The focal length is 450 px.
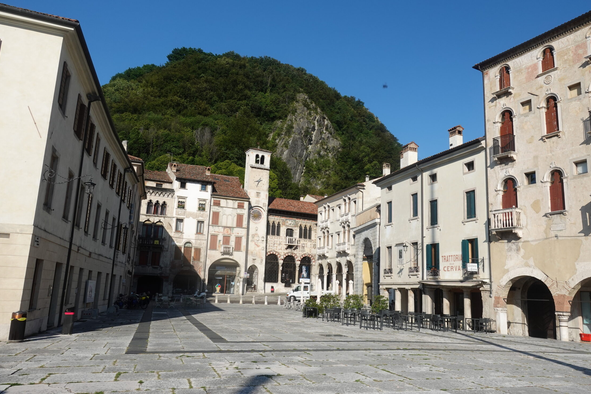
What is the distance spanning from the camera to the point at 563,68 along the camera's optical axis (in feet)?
71.3

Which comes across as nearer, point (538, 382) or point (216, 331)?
point (538, 382)

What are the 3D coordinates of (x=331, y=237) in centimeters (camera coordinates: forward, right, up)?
(5380, 430, -487)

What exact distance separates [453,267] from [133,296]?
2371 cm

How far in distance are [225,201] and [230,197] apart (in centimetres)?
78

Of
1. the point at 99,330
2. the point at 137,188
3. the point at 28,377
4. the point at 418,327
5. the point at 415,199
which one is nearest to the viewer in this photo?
the point at 28,377

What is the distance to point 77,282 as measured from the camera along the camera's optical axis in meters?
21.1

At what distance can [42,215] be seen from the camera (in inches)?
588

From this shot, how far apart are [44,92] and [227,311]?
73.3 ft

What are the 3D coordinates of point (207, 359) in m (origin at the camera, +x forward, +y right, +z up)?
(10.82, -2.10, -3.87)

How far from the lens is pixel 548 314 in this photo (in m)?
22.4

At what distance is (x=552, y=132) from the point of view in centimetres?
2161

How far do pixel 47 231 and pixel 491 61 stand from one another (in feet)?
79.7

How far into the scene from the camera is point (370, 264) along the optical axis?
40.5 metres

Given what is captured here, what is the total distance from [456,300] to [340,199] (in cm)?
2489

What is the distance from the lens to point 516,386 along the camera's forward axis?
8.74m

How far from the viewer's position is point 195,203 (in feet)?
190

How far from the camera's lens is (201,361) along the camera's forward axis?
10432 mm

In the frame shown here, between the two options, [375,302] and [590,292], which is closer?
[590,292]

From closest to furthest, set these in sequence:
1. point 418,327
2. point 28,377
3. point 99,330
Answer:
point 28,377, point 99,330, point 418,327

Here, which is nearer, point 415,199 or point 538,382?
point 538,382

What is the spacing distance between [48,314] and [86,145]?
7014 mm

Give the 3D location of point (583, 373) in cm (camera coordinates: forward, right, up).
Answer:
(1081, 709, -436)
